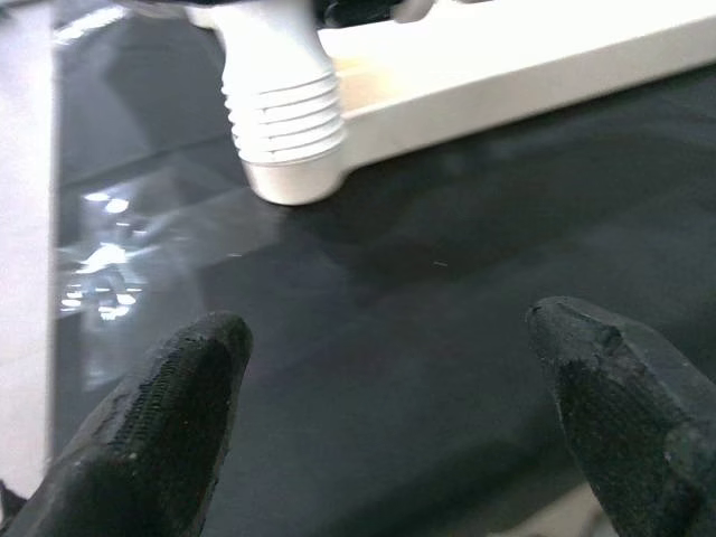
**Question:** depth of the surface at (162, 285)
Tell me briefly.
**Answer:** Seen from the camera, the surface at (162, 285) lies at a depth of 0.222 meters.

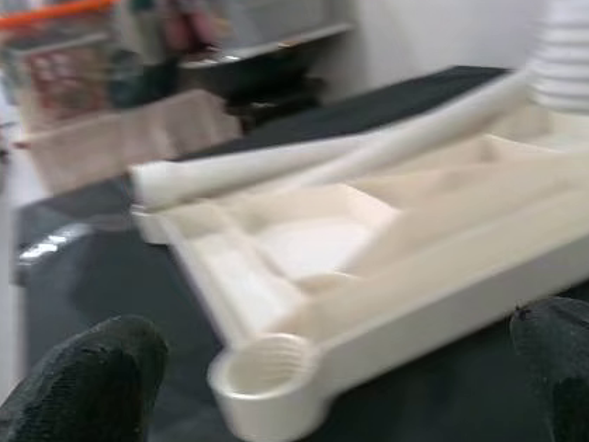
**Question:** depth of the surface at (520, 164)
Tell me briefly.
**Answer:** Seen from the camera, the surface at (520, 164) lies at a depth of 0.490 meters.

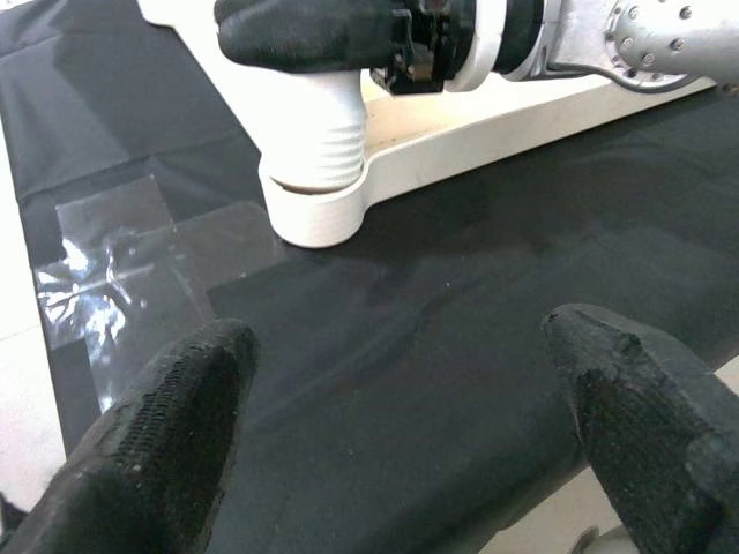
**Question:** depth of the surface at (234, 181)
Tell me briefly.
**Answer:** Seen from the camera, the surface at (234, 181) lies at a depth of 0.310 meters.

